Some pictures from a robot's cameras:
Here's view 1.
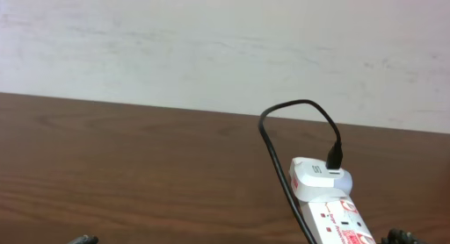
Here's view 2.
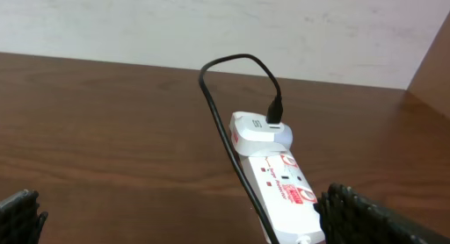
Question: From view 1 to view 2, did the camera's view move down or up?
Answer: down

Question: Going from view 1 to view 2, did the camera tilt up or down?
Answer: down

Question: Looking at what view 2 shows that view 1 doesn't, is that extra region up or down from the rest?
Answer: down

